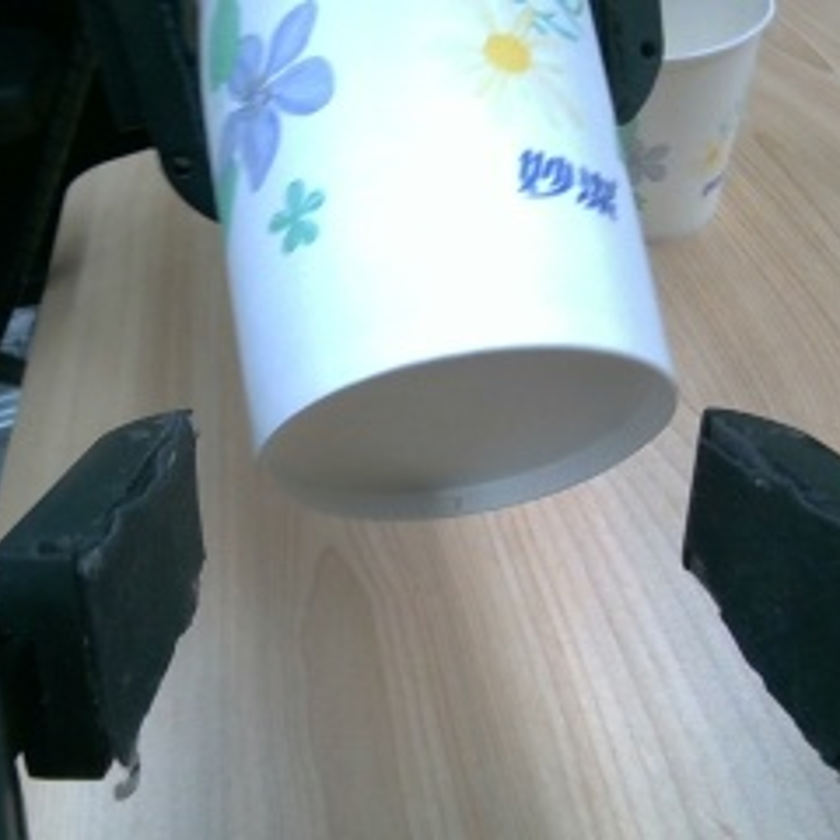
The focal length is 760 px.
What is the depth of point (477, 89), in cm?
8.5
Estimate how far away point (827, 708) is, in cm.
7.2
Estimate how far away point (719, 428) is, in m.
0.090
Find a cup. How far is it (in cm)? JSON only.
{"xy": [460, 372], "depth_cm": 8.0}
